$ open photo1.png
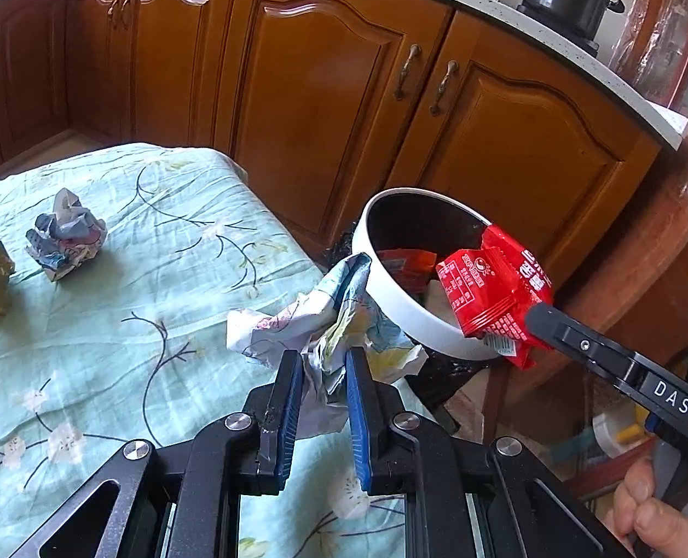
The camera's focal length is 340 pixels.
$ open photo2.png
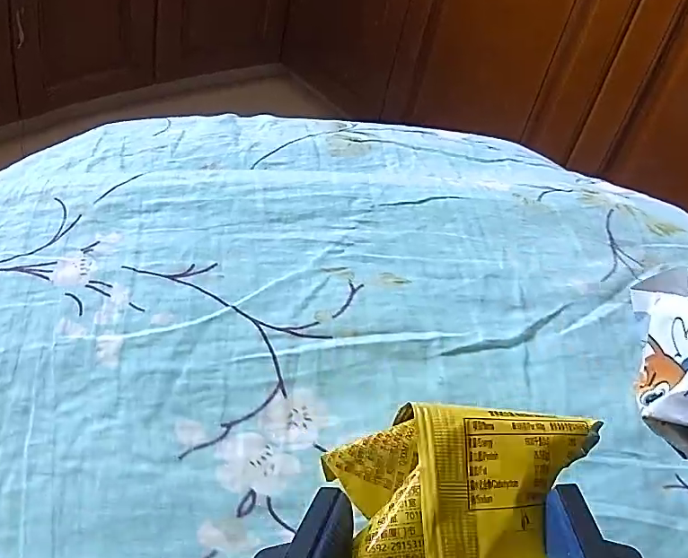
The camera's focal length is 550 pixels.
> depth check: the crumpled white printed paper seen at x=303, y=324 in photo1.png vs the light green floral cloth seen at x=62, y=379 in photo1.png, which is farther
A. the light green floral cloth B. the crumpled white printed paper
A. the light green floral cloth
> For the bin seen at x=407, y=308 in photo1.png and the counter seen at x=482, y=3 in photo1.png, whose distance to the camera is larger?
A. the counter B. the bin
A. the counter
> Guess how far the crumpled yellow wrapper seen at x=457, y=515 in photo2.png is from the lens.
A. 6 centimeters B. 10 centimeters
B. 10 centimeters
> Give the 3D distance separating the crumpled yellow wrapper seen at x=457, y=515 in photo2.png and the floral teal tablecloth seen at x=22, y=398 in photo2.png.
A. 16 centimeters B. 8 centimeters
A. 16 centimeters
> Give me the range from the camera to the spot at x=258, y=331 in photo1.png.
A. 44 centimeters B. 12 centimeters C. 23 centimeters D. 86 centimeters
B. 12 centimeters
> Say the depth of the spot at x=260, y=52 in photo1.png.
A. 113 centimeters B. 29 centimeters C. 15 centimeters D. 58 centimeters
D. 58 centimeters
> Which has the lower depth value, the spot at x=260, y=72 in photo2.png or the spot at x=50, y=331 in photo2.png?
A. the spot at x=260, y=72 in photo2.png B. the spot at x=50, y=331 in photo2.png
B. the spot at x=50, y=331 in photo2.png
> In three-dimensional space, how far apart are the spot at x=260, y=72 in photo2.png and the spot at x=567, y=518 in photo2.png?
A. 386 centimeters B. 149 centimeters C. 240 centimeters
B. 149 centimeters
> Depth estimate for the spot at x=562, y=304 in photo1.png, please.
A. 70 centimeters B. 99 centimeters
A. 70 centimeters
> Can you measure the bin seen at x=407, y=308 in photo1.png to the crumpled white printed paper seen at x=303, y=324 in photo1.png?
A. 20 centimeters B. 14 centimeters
B. 14 centimeters
